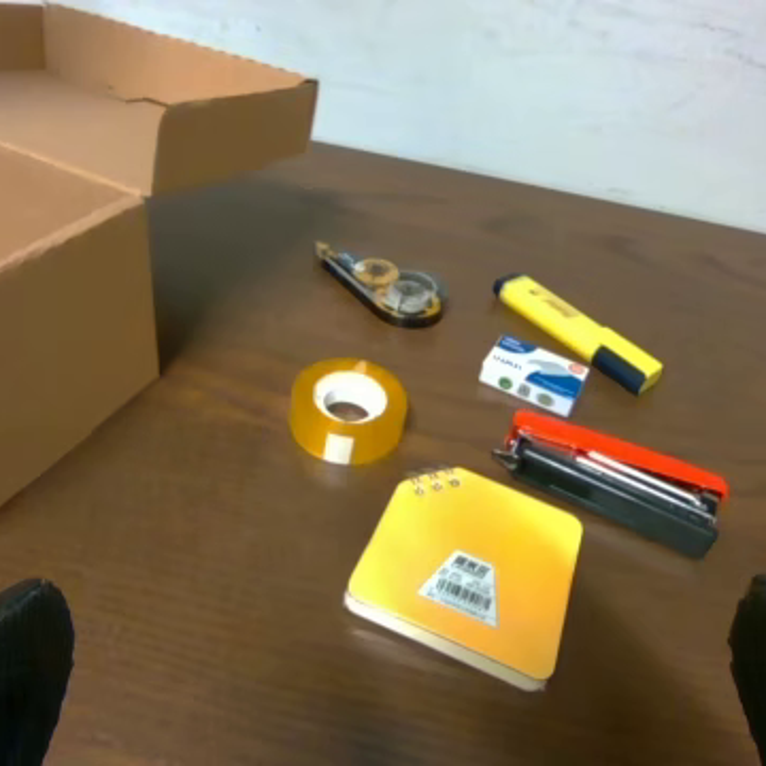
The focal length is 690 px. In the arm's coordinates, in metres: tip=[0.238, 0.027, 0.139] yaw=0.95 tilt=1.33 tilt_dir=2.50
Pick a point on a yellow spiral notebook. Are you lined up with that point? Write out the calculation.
Yellow spiral notebook: pixel (462, 577)
Going straight down, the gripper lands: below the image
Gap right in the image: about 0.042 m
Gap up in the image: about 0.109 m
Image right, in the arm's axes = (cos(yaw), sin(yaw)) = (cos(0.95), sin(0.95)) = (0.582, 0.813)
Image up, in the arm's axes = (-sin(yaw), cos(yaw)) = (-0.813, 0.582)
Move = gap right * image right + gap up * image up = 0.042 * (0.582, 0.813) + 0.109 * (-0.813, 0.582) = (-0.064, 0.098) m
New position = tip + move = (0.238, 0.027) + (-0.064, 0.098) = (0.174, 0.125) m
Length of the move = sqrt((-0.064)^2 + 0.098^2) = 0.117 m
Lined up (within 0.02 m)? 0.117 >= 0.02, so no
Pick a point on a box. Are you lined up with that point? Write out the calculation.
Box: pixel (533, 373)
Going straight down, the gripper lands: below the image
Gap right in the image: about 0.088 m
Gap up in the image: about 0.238 m
Image right, in the arm's axes = (cos(yaw), sin(yaw)) = (cos(0.95), sin(0.95)) = (0.582, 0.813)
Image up, in the arm's axes = (-sin(yaw), cos(yaw)) = (-0.813, 0.582)
Move = gap right * image right + gap up * image up = 0.088 * (0.582, 0.813) + 0.238 * (-0.813, 0.582) = (-0.142, 0.210) m
New position = tip + move = (0.238, 0.027) + (-0.142, 0.210) = (0.096, 0.237) m
Length of the move = sqrt((-0.142)^2 + 0.210^2) = 0.254 m
Lined up (within 0.02 m)? 0.254 >= 0.02, so no
